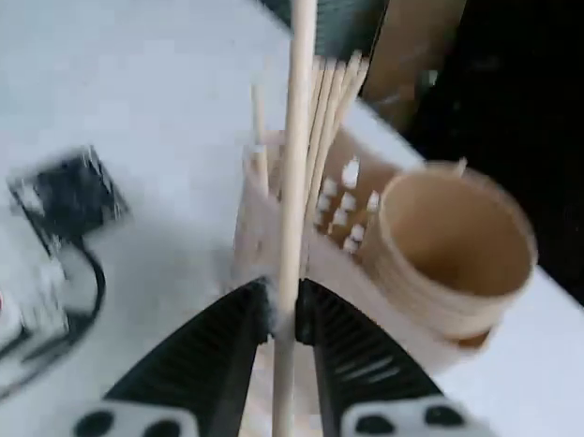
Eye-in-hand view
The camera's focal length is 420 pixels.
nearer to lens (the surface at (113, 188) / the surface at (564, 210)):
The surface at (113, 188).
nearer to lens (the surface at (201, 184) / the surface at (381, 182)):
The surface at (381, 182).
distance camera to the surface at (13, 56):
45 cm.
the surface at (123, 117) camera distance:
45 cm.
the surface at (190, 225) distance from lens:
40 cm.
